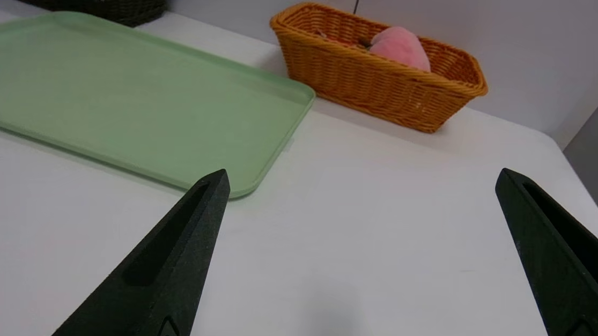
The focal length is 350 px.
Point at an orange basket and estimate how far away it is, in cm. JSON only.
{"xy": [413, 97], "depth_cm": 45.0}
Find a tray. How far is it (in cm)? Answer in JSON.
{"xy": [160, 109], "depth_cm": 37.7}
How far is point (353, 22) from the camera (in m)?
0.566
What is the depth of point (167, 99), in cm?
39.5
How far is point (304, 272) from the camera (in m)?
0.260
